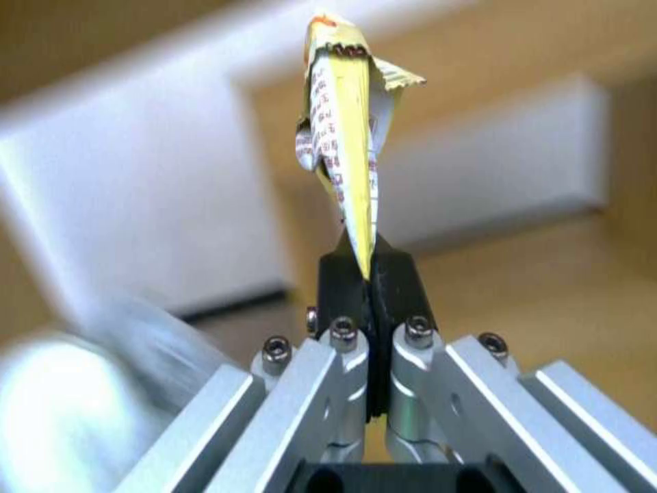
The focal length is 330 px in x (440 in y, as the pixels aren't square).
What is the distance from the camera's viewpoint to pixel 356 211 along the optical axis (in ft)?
0.41

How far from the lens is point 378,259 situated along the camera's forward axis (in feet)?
0.41

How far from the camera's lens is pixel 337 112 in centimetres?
12.8

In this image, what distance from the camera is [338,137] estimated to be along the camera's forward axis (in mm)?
127

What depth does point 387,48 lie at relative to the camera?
302mm
